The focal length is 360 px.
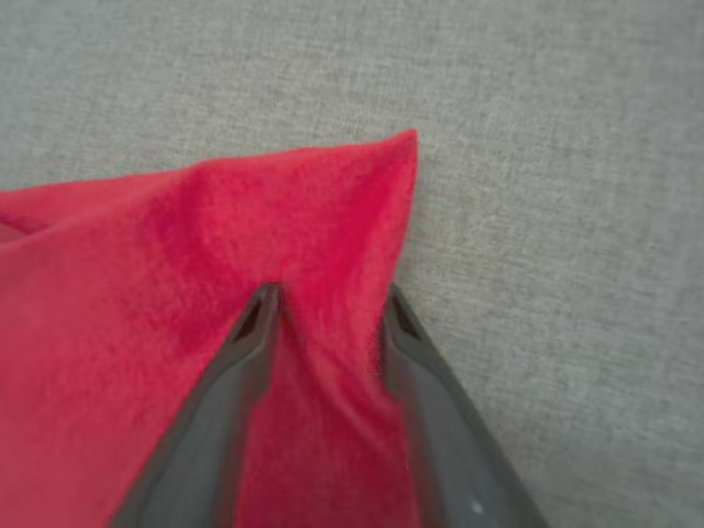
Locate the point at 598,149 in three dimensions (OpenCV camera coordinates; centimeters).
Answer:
(6.8, -3.2, 10.6)

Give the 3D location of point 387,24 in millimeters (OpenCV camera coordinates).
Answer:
(11, -77, 116)

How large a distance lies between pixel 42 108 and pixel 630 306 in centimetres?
20.5

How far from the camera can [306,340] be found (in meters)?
0.101

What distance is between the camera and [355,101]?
113 millimetres

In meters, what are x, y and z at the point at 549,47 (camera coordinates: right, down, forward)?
(0.058, -0.064, 0.112)

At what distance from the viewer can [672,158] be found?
105mm

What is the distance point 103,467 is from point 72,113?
123 millimetres

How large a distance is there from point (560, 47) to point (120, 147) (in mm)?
144

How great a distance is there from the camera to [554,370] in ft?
0.329

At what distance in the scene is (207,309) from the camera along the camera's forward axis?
10.5 cm

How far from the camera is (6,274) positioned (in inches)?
4.19

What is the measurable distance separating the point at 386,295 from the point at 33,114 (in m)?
0.149

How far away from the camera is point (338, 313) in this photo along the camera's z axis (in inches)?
3.92

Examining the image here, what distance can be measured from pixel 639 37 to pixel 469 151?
2.39 inches

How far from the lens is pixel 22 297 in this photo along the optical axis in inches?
4.21

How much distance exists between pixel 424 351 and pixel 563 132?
7.6cm

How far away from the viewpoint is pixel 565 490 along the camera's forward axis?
0.318ft
